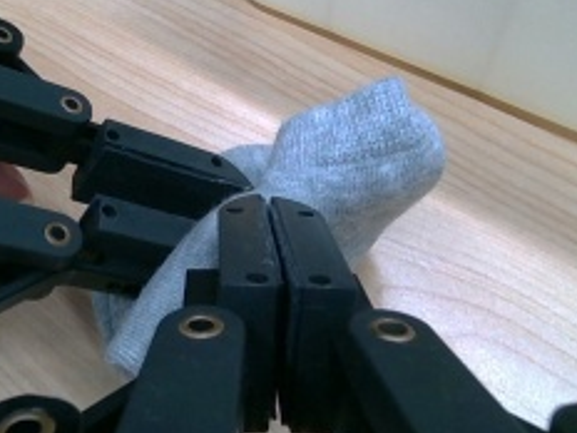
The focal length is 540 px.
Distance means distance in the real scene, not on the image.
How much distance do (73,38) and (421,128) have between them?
16.5 cm

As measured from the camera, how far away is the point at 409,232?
0.524 ft

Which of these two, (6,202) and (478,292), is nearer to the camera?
(6,202)

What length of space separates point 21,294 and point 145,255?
2.6 centimetres

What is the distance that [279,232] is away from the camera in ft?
0.280

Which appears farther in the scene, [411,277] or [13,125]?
[411,277]

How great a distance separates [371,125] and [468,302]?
75mm

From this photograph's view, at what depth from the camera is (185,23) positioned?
21.2 cm

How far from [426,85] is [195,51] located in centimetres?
8.5

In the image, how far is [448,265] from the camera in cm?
15.4

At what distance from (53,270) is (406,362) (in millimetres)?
63

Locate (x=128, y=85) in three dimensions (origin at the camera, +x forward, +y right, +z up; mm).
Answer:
(192, -59, 48)

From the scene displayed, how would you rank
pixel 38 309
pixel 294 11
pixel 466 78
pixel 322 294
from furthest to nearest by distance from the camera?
1. pixel 294 11
2. pixel 466 78
3. pixel 38 309
4. pixel 322 294

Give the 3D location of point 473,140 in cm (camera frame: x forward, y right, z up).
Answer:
(17.9, 5.8, 2.4)

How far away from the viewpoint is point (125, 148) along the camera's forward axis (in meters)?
0.103

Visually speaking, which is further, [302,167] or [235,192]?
[235,192]

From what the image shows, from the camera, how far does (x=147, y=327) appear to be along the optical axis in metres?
0.097

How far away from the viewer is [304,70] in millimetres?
197

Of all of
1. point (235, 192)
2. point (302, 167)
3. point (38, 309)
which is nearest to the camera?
point (302, 167)

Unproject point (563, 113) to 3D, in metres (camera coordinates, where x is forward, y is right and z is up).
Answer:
(0.173, 0.081, 0.031)

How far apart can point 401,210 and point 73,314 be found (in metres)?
0.092

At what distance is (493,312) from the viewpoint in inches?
5.77

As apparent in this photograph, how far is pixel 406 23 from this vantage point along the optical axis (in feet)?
0.591
